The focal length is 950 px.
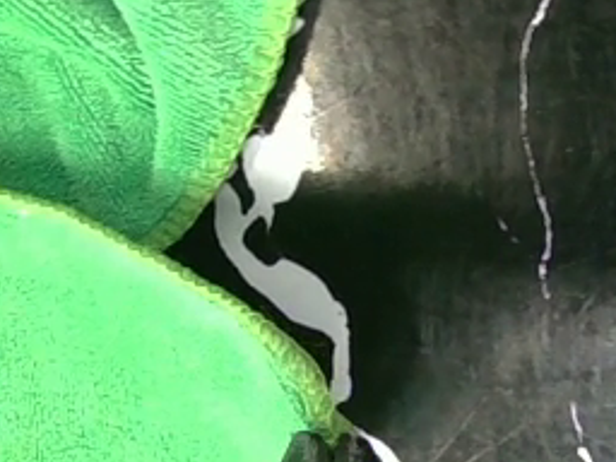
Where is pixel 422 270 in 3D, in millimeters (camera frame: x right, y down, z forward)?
(22, 8, 184)

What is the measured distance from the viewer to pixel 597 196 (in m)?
0.167

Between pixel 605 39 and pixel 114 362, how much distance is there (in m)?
0.113

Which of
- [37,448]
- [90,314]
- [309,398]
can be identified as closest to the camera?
[309,398]

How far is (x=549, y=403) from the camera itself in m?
0.183

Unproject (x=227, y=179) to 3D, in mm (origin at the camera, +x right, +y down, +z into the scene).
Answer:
(-16, -10, 192)

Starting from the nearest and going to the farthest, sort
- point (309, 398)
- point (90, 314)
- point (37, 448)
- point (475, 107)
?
point (309, 398) → point (475, 107) → point (90, 314) → point (37, 448)

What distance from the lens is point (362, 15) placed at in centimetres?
17.3

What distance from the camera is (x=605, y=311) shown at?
0.173 meters

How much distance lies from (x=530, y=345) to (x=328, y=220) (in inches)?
1.83

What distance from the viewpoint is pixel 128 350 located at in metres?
0.191

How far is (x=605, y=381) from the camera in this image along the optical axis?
177mm

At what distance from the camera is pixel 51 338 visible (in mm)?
200

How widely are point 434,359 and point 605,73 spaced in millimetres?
64

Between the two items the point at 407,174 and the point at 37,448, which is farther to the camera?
the point at 37,448

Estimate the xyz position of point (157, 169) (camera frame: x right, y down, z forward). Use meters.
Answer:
(-0.029, -0.011, 0.186)

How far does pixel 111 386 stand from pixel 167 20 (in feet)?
0.250

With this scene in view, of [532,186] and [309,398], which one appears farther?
[532,186]

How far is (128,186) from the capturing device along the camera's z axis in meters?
0.192

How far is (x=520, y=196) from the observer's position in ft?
0.565

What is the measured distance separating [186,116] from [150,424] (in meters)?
0.066

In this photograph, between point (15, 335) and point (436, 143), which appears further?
point (15, 335)

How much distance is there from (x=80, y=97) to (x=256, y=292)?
0.170 ft
